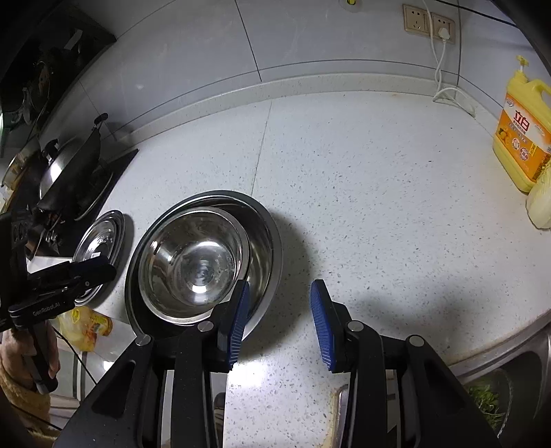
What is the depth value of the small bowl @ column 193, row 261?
0.233 meters
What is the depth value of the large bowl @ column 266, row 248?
0.187 meters
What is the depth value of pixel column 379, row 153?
0.274 meters
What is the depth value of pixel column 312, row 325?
0.171 meters
